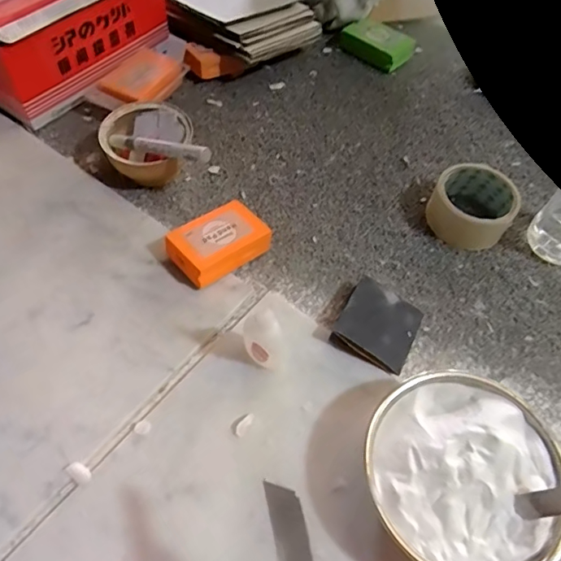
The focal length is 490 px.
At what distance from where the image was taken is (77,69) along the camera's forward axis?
611 millimetres

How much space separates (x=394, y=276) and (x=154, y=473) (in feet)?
0.99

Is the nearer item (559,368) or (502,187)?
(559,368)

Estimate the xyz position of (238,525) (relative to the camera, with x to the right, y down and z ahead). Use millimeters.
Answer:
(-32, 185, 370)

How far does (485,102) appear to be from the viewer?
2.281ft

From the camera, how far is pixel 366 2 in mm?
731

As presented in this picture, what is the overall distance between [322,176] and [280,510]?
1.388ft

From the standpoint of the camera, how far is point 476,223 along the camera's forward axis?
0.53m

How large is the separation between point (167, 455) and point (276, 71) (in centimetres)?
54.6

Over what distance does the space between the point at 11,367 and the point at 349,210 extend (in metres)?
0.38

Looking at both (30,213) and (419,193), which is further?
(419,193)

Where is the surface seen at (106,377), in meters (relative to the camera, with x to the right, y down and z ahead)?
(-0.153, 0.086, 0.433)

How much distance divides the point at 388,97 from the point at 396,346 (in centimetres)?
39.9

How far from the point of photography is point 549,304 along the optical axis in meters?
0.51

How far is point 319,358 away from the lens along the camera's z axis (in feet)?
1.48

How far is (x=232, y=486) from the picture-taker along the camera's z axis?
387 mm

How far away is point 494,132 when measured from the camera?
66.2cm

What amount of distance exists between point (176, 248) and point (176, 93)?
0.29m

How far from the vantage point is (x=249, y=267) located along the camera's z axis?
51.5 centimetres

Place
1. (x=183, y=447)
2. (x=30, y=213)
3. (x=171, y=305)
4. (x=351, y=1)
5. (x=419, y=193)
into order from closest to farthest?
(x=183, y=447) → (x=171, y=305) → (x=30, y=213) → (x=419, y=193) → (x=351, y=1)

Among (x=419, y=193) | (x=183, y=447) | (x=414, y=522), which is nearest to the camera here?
(x=414, y=522)

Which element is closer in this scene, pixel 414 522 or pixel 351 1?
pixel 414 522

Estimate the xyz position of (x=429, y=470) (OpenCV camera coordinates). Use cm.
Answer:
(10.7, 13.6, 35.1)
